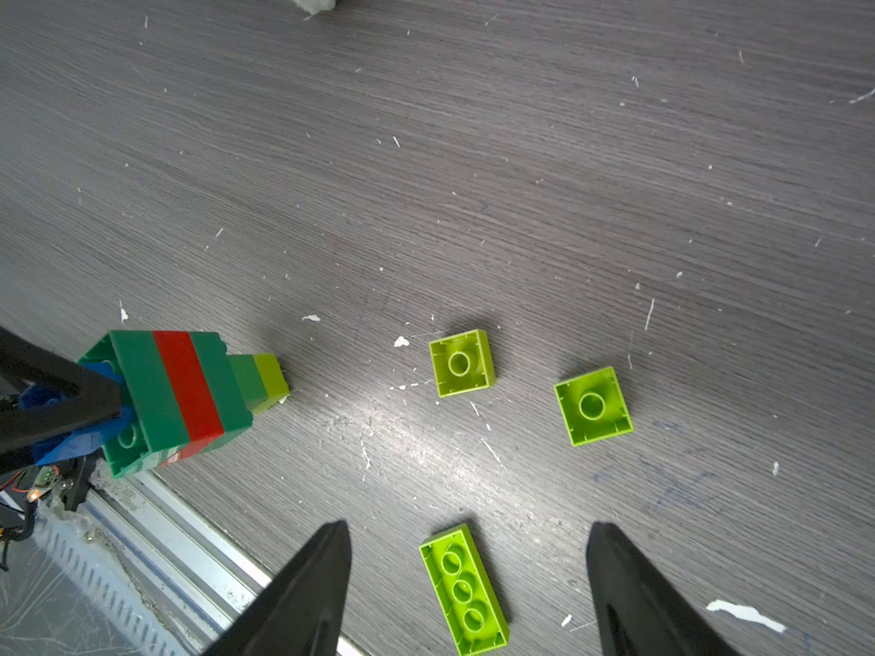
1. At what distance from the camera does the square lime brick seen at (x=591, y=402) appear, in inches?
About 7.7in.
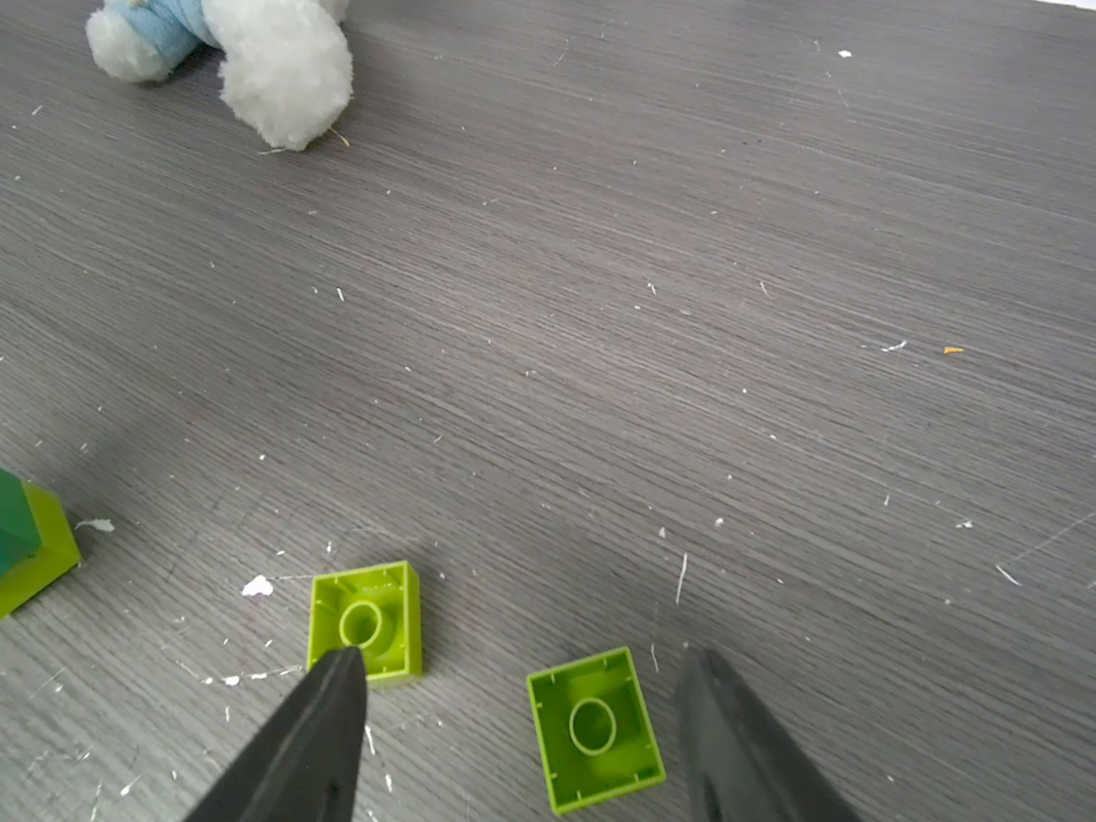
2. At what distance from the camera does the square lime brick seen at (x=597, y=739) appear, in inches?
About 6.2in.
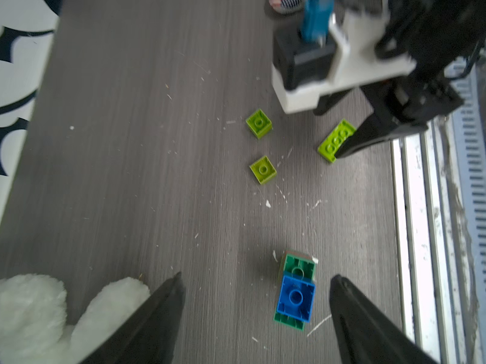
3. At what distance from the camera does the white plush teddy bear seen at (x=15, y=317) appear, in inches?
About 8.9in.
